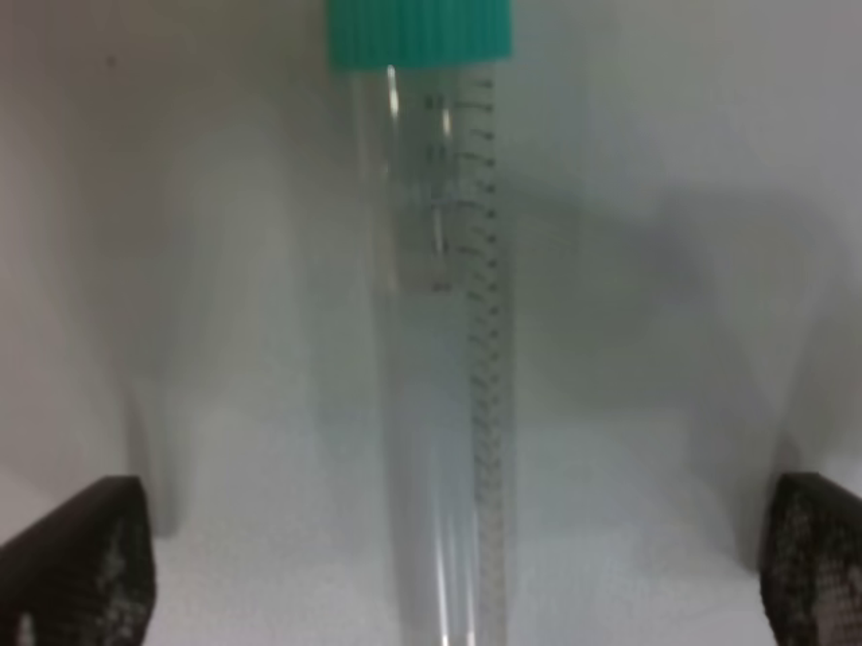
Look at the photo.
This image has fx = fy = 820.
**Question:** Estimate the straight-line distance from the gripper tips to the teal cap at pixel x=419, y=28.
**Answer:** ~69 mm

**Question:** What's the left-right and up-down distance between where the gripper is pointing and the test tube at pixel x=439, y=338?
**Answer:** Left: 1 mm, up: 23 mm

**Question:** The test tube at pixel x=439, y=338: how far in front of the fingers, along the direction the hand points?
**Answer:** ~18 mm

